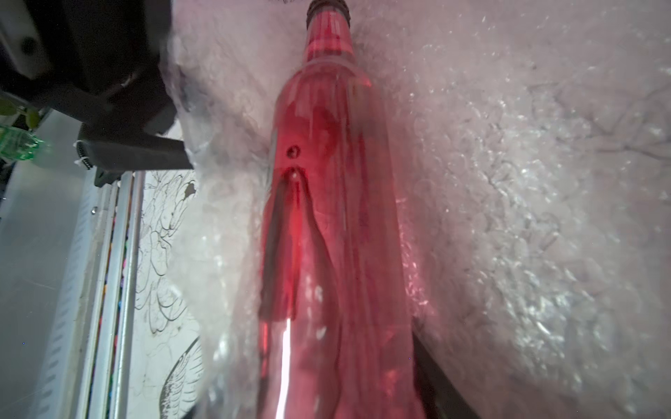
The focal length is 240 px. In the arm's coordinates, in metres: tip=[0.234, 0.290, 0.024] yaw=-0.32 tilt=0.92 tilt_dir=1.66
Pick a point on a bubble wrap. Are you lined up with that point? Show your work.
Bubble wrap: at (527, 90)
Where the gripper would land if it went straight down: (350, 334)
Gap right in the image ≈ 0.087 m
Gap up in the image ≈ 0.095 m
Image right, in the arm's axes = (cos(yaw), sin(yaw)) = (cos(-0.32), sin(-0.32)) = (0.949, -0.315)
Image up, in the arm's axes = (-sin(yaw), cos(yaw)) = (0.315, 0.949)
Move = gap right × image right + gap up × image up = 0.087 × (0.949, -0.315) + 0.095 × (0.315, 0.949) = (0.112, 0.063) m
Goal = tip + move = (0.234, 0.290) + (0.112, 0.063) = (0.346, 0.353) m
Distance to move = √(0.112² + 0.063²) = 0.129 m
Lined up (within 0.02 m)? 0.129 ≥ 0.02, so no
